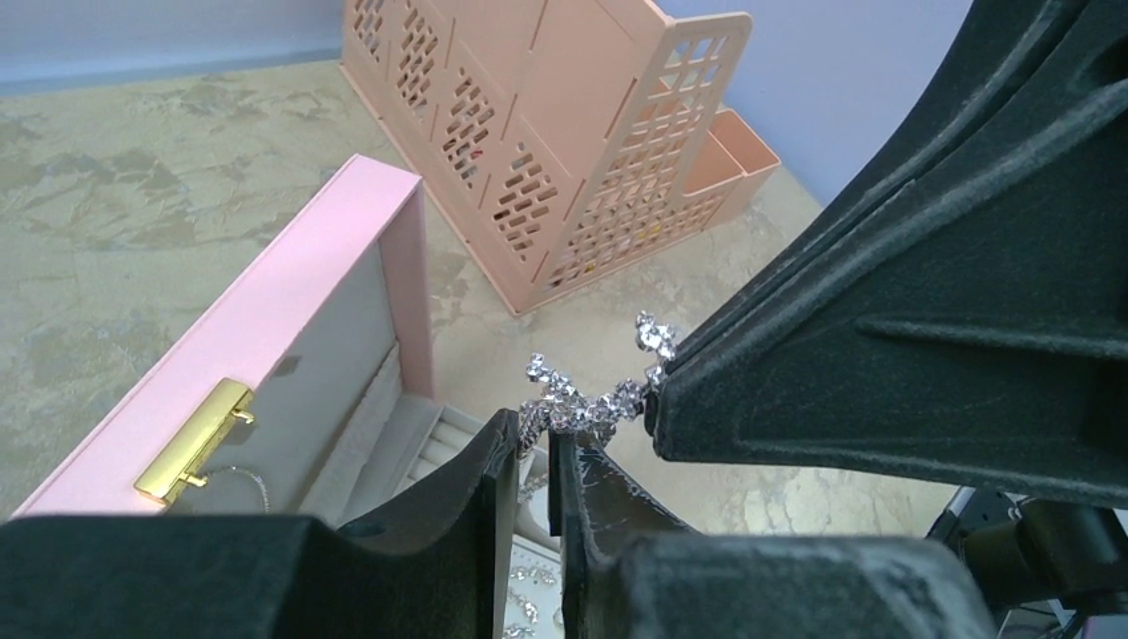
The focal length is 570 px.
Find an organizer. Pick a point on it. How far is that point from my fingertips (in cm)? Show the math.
Where the fingertips would meet: pixel (542, 421), depth: about 14.8 cm
Organizer: pixel (542, 100), depth: about 36.4 cm
Ahead = object depth - fingertip depth = 36.4 - 14.8 = 21.6 cm
Right of the fingertips: about -1.2 cm
Down from the fingertips: about -16.8 cm
Distance = sqrt(ahead^2 + right^2 + down^2) = sqrt(21.6^2 + (-1.2)^2 + (-16.8)^2) = 27.4 cm
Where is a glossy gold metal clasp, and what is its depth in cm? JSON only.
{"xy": [170, 475], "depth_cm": 13.0}
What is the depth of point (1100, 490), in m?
0.09
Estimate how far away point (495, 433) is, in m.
0.12
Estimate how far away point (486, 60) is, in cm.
39.4
